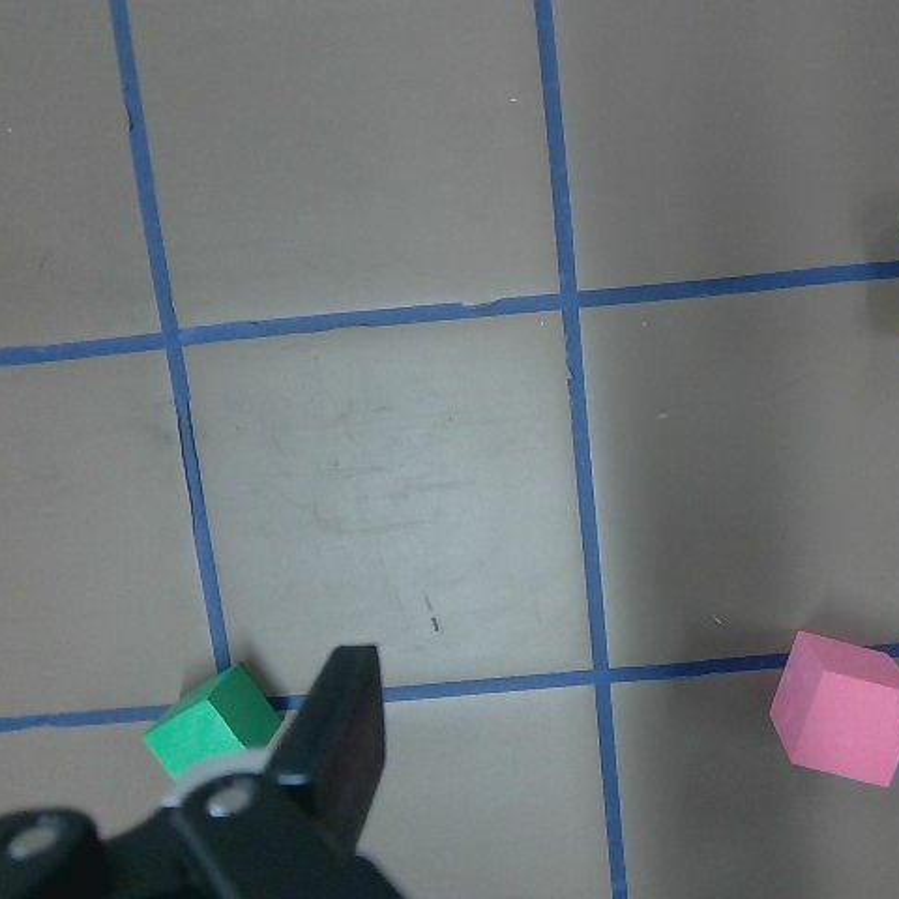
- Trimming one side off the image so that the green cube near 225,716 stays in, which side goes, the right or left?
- right
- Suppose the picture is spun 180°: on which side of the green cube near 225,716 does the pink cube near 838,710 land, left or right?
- left
